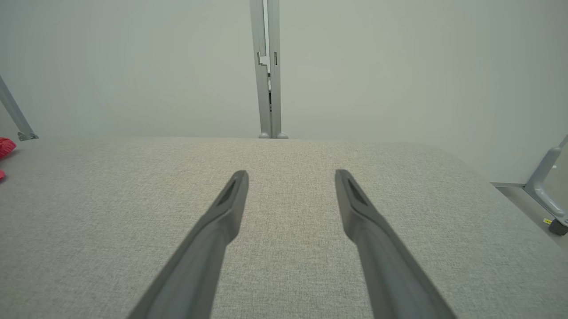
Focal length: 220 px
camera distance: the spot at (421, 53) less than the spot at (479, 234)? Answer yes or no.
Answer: No
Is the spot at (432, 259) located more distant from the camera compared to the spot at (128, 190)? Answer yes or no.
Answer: No
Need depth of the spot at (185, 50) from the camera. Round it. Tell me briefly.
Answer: About 64 centimetres from the camera.
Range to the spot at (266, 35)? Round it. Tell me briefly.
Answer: Somewhere near 60 centimetres.
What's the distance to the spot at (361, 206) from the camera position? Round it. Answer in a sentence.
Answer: Its depth is about 8 centimetres.
